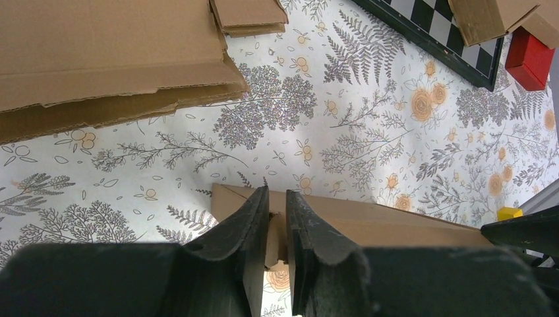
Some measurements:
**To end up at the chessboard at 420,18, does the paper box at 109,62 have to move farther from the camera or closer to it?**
farther

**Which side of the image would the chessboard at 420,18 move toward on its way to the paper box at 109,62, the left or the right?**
left

